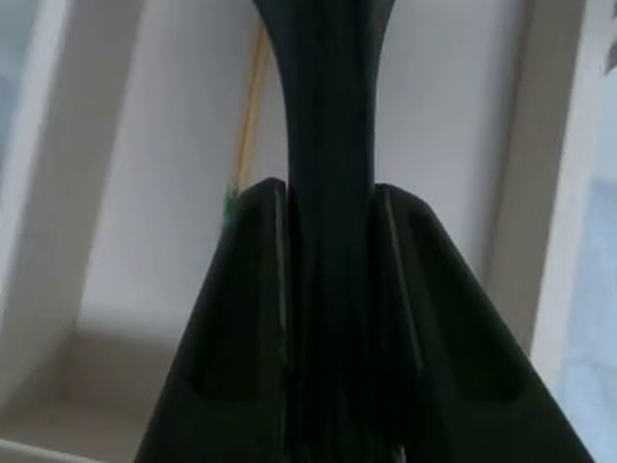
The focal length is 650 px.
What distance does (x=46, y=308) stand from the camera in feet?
1.431

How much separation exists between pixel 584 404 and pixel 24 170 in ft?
2.407

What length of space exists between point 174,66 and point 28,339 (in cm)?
22.9

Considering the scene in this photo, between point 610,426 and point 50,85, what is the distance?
30.40 inches

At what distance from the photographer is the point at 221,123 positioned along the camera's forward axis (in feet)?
1.631

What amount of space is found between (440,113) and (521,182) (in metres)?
0.090

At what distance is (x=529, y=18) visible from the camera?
0.491 m

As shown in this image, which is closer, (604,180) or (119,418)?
(119,418)

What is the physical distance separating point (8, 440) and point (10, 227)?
0.417 ft

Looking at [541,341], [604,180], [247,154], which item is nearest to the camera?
[541,341]

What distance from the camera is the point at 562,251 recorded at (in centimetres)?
36.1

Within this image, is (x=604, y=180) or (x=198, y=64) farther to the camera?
(x=604, y=180)

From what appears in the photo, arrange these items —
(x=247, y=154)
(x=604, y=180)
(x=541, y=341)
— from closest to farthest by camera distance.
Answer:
(x=541, y=341), (x=247, y=154), (x=604, y=180)

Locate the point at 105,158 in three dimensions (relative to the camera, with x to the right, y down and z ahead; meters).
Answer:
(-0.155, -0.056, 0.486)

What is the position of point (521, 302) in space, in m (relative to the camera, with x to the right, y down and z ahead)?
(0.125, 0.042, 0.387)

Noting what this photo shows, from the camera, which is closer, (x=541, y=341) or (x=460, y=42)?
(x=541, y=341)

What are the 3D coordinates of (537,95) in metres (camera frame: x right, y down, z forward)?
(0.154, -0.092, 0.440)

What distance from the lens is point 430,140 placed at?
0.492 m

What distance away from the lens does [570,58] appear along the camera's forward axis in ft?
1.269

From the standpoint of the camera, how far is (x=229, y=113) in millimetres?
497

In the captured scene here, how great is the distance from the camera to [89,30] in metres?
0.403

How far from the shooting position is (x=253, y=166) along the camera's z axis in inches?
19.36

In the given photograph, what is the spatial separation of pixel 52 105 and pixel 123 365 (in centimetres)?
22.5
